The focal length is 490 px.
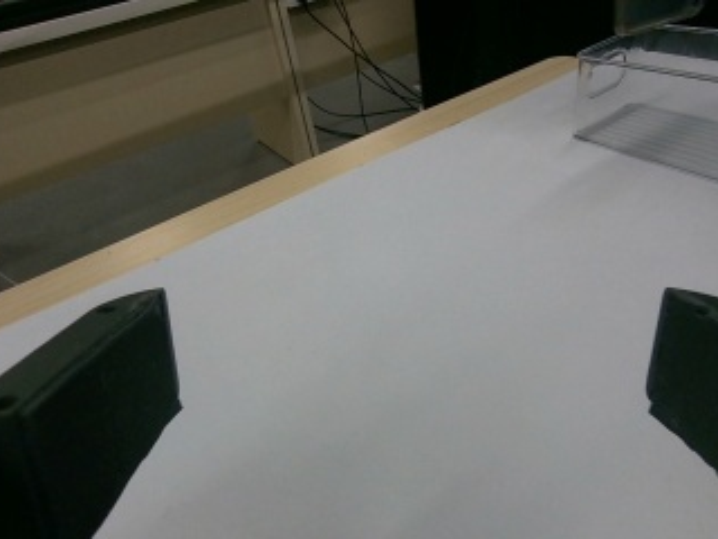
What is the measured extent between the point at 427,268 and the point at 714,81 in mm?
265

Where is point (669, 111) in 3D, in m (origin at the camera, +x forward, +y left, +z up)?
(0.417, -0.273, 0.139)

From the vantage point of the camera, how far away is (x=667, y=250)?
1.030 ft

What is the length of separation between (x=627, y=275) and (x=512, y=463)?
0.510 ft

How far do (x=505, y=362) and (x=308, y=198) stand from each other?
0.245 metres

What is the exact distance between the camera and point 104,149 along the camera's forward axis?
1.498 meters

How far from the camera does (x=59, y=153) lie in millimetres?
1441

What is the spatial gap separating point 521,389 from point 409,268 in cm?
12.1

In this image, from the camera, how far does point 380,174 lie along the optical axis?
458 millimetres

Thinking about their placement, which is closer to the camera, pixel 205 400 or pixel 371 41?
pixel 205 400

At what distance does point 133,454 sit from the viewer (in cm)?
7.6

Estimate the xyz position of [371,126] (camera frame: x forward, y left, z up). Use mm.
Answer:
(2146, -56, 628)

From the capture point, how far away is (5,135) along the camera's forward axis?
4.433ft

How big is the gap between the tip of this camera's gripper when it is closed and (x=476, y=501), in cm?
13.9

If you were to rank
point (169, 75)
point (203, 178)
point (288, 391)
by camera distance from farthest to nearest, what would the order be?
point (203, 178)
point (169, 75)
point (288, 391)

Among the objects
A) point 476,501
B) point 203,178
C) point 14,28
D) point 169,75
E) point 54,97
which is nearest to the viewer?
point 476,501

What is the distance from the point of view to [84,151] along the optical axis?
1474 mm

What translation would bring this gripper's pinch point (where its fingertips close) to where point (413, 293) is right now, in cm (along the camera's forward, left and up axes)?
(20.7, -2.4, -0.8)

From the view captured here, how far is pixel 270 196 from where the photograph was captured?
0.492 metres

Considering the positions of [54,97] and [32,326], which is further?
[54,97]

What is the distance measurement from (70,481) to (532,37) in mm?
1529

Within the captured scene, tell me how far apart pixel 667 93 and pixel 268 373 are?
0.398 meters

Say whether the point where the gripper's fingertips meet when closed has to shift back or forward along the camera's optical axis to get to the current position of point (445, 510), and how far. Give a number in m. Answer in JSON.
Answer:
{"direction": "forward", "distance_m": 0.095}

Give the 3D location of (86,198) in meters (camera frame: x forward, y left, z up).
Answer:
(2.123, 1.174, 0.305)

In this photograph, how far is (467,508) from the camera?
207 millimetres

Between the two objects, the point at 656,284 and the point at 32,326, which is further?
the point at 32,326

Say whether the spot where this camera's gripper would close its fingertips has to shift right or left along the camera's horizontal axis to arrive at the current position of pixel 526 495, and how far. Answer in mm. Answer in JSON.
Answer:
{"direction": "right", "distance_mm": 60}
